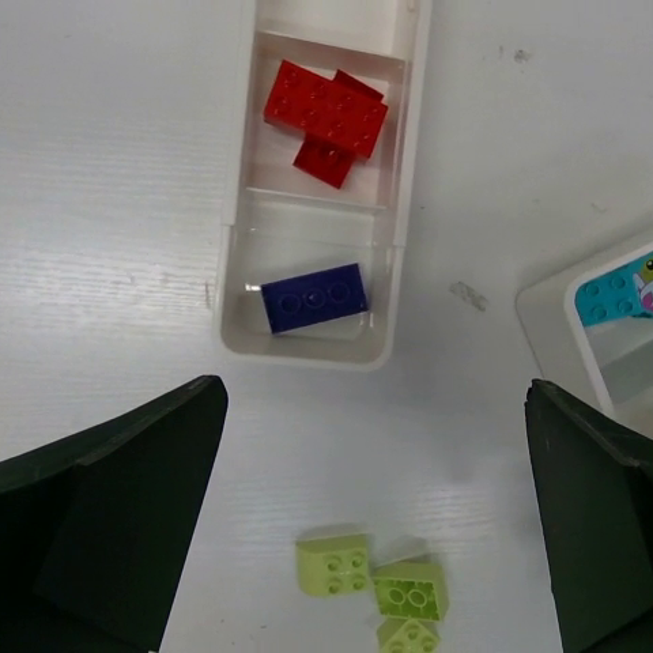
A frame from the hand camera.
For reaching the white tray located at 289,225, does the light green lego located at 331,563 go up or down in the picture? Up
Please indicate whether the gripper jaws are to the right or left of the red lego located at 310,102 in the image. Right
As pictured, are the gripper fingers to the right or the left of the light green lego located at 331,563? Right
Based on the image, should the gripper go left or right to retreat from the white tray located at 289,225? Right
